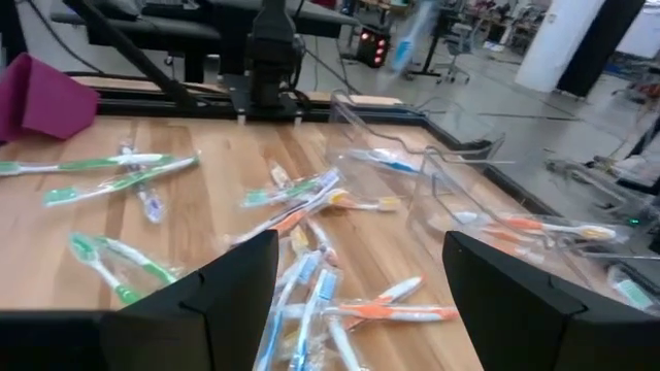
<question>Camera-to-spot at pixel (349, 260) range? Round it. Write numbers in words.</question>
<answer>Thirty-seven centimetres.</answer>
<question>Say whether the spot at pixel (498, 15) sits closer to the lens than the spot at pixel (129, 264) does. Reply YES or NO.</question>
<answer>NO.</answer>
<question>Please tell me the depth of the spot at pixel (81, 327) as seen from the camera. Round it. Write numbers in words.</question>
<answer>Four centimetres.</answer>
